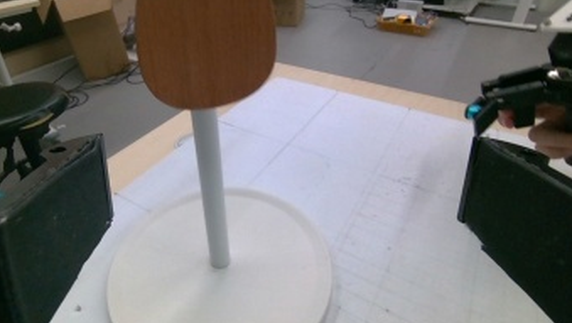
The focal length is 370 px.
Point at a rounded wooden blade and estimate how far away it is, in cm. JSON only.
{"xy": [205, 7], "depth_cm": 18.2}
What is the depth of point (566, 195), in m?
0.064
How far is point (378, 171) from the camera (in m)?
0.470
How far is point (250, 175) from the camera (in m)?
0.473
